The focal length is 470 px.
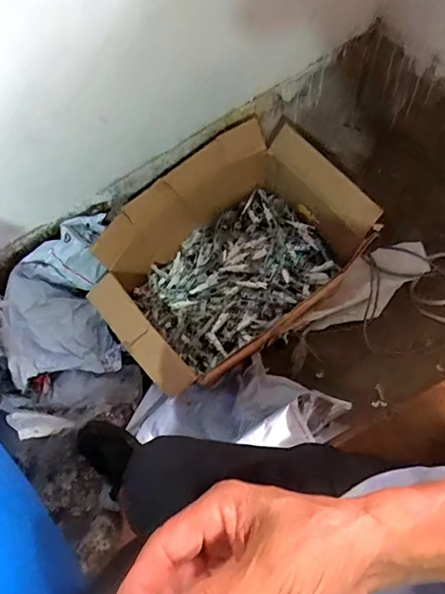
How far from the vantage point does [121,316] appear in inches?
34.75

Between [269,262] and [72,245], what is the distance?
1.333 feet

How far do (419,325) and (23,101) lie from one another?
89.6 centimetres

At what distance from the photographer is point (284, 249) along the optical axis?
3.383 feet

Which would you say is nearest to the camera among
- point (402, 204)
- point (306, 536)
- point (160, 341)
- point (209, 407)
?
point (306, 536)

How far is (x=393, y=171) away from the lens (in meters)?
1.33

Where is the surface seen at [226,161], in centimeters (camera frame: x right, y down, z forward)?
(0.9, -27.8, 96.5)

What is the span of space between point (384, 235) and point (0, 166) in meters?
0.86

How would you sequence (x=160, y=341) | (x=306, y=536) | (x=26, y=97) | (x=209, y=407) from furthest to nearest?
(x=209, y=407) → (x=160, y=341) → (x=26, y=97) → (x=306, y=536)

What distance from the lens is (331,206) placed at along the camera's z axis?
922 mm

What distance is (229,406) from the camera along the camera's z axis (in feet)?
3.10

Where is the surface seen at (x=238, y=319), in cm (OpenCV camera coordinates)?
(3.5, 4.8, 99.1)

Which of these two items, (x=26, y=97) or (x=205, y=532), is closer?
(x=205, y=532)

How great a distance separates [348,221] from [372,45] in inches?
17.22

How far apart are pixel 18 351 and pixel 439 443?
0.73 meters

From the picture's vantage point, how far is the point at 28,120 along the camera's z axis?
76.8cm

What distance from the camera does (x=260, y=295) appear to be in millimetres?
991

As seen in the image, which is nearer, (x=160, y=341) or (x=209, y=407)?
(x=160, y=341)

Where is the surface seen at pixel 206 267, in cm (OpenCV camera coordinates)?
(-3.4, -6.4, 101.8)

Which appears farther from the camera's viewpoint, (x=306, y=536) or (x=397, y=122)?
(x=397, y=122)

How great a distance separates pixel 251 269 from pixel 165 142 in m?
0.31

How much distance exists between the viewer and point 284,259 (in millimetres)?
1032

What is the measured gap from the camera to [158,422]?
98.7cm
